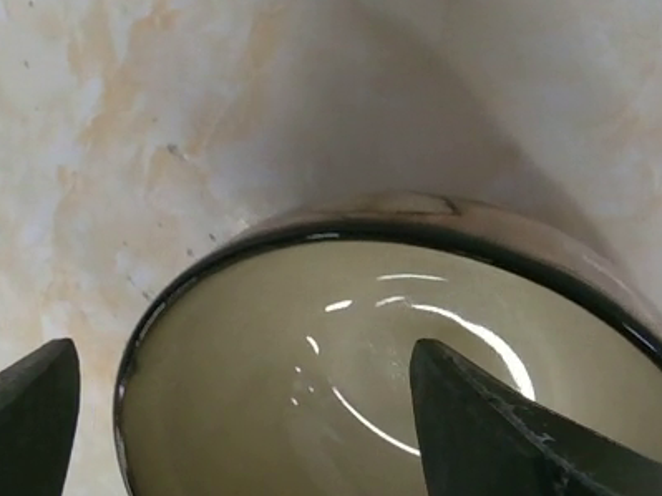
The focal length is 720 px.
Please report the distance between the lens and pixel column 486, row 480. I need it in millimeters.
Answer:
104 mm.
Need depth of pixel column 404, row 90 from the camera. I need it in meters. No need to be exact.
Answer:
0.18 m.
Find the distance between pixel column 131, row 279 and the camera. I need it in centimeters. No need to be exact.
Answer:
23 cm.
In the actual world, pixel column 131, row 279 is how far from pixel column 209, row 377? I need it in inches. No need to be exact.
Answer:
3 in.
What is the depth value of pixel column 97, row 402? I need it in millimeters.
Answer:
257 mm.
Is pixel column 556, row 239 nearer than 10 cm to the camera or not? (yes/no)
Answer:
No.
